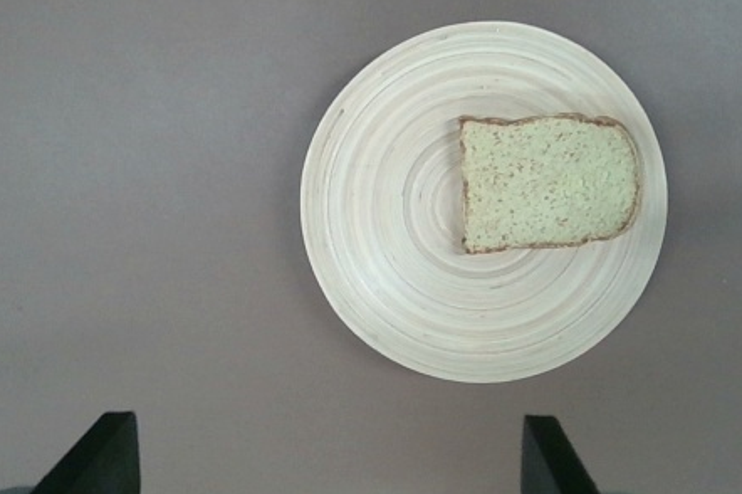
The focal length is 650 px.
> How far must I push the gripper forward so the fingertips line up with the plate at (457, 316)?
around 41.2 centimetres
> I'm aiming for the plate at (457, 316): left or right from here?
right
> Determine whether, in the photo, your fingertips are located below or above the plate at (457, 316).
below
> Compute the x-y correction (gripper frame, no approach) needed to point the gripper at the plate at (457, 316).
right: 8.6 centimetres / down: 7.2 centimetres
